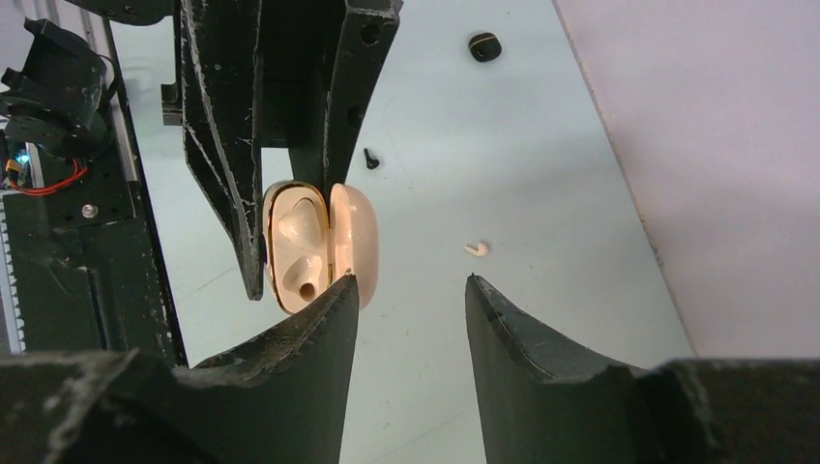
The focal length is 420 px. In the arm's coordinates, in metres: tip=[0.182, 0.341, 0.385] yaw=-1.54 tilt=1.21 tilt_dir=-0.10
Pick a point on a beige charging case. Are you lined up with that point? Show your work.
Beige charging case: at (320, 237)
Where the gripper would land if it went straight down: (307, 338)
Offset right in the image ~ -0.031 m, after correcting for the viewing angle (in raw pixels, the point is right of the landing spot)
Offset up in the image ~ 0.018 m
Image right, in the arm's axes = (cos(yaw), sin(yaw)) = (cos(-1.54), sin(-1.54)) = (0.031, -1.000)
Image up, in the arm's axes = (-sin(yaw), cos(yaw)) = (1.000, 0.031)
Move = offset right * image right + offset up * image up = -0.031 * (0.031, -1.000) + 0.018 * (1.000, 0.031) = (0.017, 0.032) m
Goal = tip + move = (0.182, 0.341) + (0.017, 0.032) = (0.199, 0.373) m
Distance to move = sqrt(0.017**2 + 0.032**2) = 0.036 m
Lined up (within 0.02 m)? 0.036 >= 0.02, so no
